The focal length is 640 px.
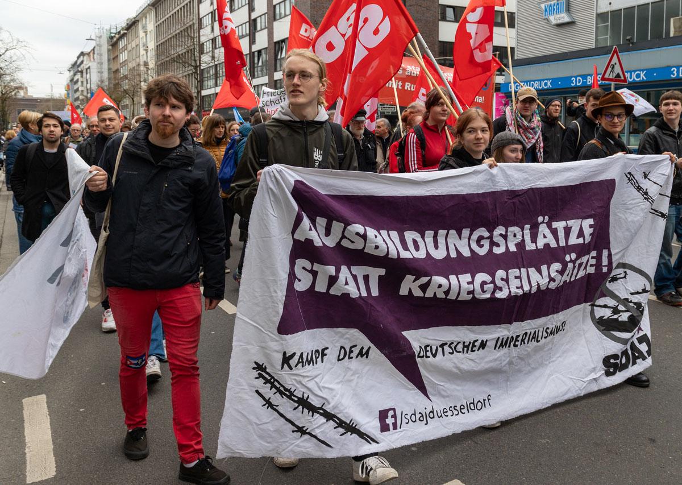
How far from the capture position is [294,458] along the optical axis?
298cm

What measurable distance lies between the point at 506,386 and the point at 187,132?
2.19 meters

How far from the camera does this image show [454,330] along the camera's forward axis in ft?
11.2

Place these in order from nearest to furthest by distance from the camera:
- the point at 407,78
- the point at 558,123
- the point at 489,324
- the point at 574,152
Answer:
the point at 489,324, the point at 574,152, the point at 558,123, the point at 407,78

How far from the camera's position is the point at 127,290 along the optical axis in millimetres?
3039

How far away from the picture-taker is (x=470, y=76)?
630 centimetres

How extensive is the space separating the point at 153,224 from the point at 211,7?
215 ft

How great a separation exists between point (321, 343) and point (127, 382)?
103 centimetres

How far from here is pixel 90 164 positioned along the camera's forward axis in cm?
577

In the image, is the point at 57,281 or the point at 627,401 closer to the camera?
the point at 57,281

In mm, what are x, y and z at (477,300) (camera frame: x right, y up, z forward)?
(741, -314, 3469)

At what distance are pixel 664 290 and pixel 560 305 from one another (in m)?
3.06

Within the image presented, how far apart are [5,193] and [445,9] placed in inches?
1436

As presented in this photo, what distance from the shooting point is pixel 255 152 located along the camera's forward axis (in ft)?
10.5

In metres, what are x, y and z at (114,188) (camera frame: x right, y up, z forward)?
(-1.07, 0.26, 3.03)

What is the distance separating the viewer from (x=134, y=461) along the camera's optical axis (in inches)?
130

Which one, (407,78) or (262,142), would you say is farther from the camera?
(407,78)

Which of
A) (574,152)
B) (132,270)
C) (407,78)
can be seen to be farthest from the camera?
(407,78)

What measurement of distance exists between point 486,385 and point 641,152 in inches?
145

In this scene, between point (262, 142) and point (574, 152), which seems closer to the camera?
point (262, 142)

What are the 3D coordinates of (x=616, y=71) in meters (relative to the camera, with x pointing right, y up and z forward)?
(4.57, 2.83, 10.60)

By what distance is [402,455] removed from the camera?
330 centimetres

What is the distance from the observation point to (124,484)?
307 centimetres
